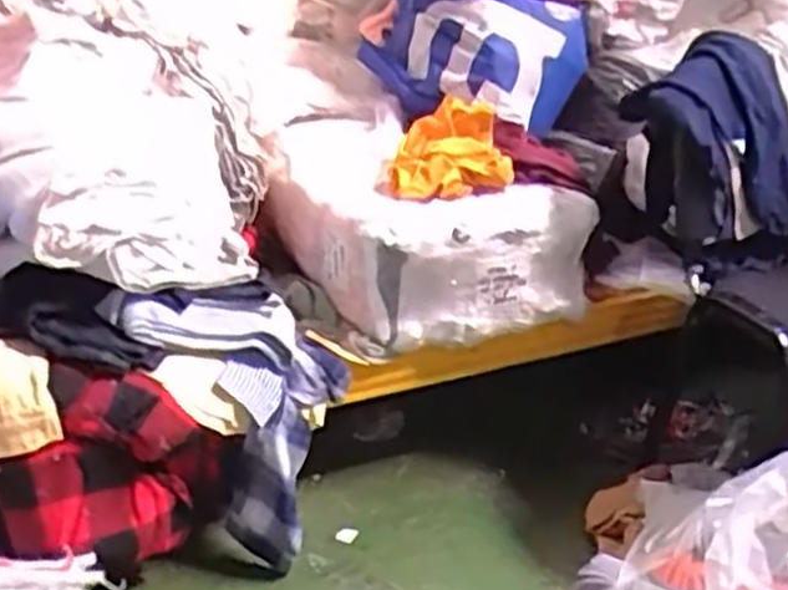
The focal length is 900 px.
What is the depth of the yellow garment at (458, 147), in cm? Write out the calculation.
Endpoints: (387, 172), (514, 172)
True size ≈ 21.8 cm
Size in pixels = 514 − 387 = 127 px
Distance from the camera = focal length × true size / size in pixels = 900 × 21.8 / 127 = 154.5 cm
